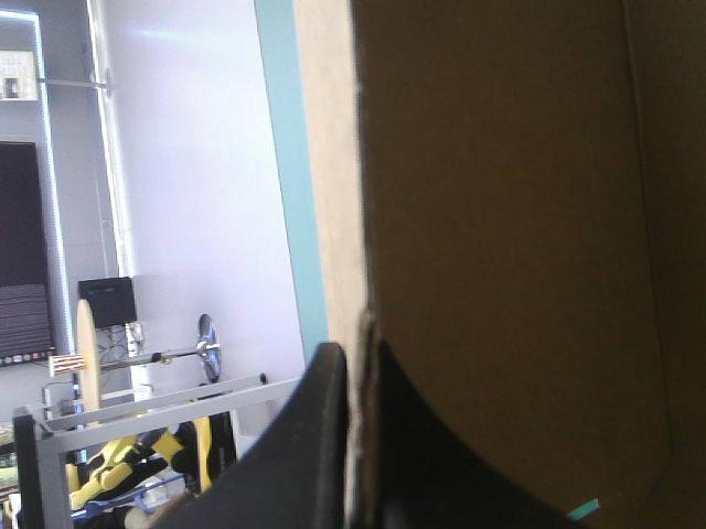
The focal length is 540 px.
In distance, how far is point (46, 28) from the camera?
4689 millimetres

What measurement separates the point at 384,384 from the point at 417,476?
27 mm

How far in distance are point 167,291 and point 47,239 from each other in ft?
4.014

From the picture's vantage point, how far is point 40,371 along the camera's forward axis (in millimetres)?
4437

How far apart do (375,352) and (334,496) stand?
0.044 m

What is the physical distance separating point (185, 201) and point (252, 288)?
1053 millimetres

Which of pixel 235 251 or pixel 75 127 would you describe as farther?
pixel 75 127

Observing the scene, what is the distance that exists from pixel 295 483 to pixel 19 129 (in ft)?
17.366

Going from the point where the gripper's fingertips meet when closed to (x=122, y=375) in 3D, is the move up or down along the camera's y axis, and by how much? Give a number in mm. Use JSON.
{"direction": "down", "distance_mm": 1109}

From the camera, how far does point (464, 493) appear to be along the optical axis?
6.4 cm

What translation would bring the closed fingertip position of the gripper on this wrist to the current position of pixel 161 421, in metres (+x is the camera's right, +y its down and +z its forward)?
(-0.637, 0.596, 1.748)

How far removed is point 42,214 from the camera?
14.942 feet

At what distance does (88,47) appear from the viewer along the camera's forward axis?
485.9cm

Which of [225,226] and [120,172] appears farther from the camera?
[120,172]

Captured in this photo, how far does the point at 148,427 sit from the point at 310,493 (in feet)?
6.545

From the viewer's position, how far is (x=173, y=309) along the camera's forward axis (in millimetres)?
4095

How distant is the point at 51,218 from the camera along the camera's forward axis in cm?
457.5

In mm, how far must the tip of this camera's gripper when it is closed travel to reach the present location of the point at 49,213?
5100

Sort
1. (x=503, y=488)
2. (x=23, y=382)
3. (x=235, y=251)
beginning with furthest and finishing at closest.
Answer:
(x=23, y=382) > (x=235, y=251) > (x=503, y=488)

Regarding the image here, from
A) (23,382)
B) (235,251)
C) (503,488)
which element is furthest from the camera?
(23,382)

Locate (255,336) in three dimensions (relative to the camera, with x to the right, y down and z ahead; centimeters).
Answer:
(-51.6, 55.2, 302.0)

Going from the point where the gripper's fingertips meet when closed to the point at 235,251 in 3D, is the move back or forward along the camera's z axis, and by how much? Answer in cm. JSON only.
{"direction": "forward", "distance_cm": 302.7}

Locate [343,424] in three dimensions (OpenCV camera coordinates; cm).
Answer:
(-0.1, 3.1, 9.1)

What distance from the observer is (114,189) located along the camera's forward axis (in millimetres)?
4827

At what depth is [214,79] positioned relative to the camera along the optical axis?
3.206 m

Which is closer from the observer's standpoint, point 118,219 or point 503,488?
point 503,488

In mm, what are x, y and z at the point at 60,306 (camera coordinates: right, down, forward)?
(-2384, 578, 4553)
